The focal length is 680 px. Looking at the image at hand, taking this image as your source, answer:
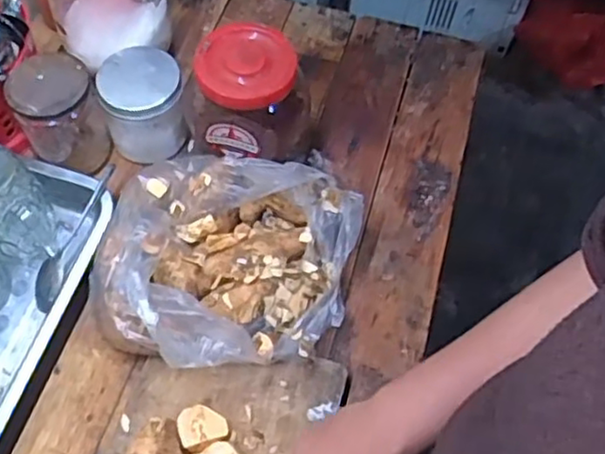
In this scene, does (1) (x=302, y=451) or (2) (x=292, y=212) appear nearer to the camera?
(1) (x=302, y=451)

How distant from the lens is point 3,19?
25.82 inches

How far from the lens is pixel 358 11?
1.889m

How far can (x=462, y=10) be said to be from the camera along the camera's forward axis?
1.743 metres

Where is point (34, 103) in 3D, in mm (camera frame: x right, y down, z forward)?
(-263, -121, 639)

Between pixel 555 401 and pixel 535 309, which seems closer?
pixel 555 401

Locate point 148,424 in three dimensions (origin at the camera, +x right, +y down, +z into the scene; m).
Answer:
(-0.129, 0.162, 0.583)

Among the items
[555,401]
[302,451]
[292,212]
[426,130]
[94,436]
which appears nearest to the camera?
[555,401]

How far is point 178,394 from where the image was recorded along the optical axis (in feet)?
2.063

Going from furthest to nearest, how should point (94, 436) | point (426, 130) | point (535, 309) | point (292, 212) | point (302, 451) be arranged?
point (426, 130)
point (292, 212)
point (94, 436)
point (302, 451)
point (535, 309)

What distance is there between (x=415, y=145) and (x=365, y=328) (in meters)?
0.230

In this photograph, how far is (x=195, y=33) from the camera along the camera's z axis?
0.857m

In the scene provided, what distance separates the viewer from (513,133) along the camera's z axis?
1.765 m

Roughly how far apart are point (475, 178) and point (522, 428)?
4.637ft

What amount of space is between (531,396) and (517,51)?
168.2 cm

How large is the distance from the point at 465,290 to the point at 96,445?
3.455 feet

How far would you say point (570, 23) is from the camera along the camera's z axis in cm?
173.3

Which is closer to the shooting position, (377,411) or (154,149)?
(377,411)

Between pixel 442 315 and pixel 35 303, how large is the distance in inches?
39.98

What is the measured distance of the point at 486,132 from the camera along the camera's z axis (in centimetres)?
175.1

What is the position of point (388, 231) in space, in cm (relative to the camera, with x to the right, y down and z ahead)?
(9.1, 0.2, 73.8)

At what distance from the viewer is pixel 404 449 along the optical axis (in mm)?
491

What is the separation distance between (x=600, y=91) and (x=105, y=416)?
5.265 ft
